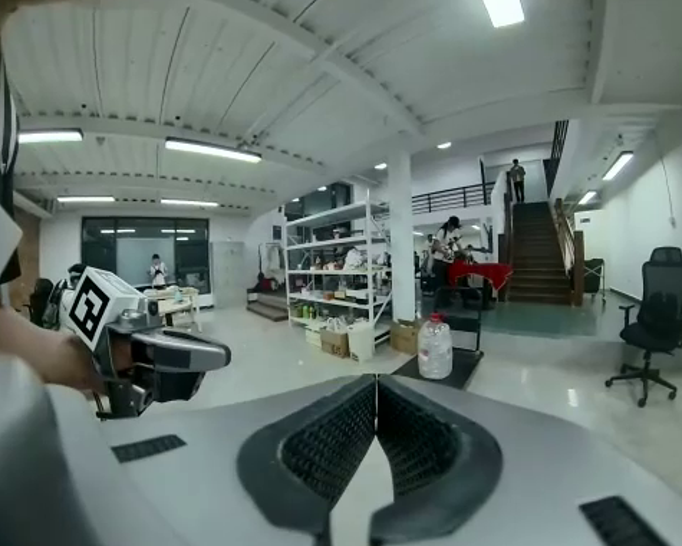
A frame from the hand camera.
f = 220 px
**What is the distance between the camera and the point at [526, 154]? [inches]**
approx. 235.1 inches

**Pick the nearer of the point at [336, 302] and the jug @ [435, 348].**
the jug @ [435, 348]

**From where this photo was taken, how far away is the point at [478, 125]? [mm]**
approx. 1874 millimetres

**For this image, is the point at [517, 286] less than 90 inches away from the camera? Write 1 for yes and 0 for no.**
0

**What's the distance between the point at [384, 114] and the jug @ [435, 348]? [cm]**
approx. 263.4 centimetres

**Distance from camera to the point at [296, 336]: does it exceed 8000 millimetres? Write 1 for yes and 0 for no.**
0

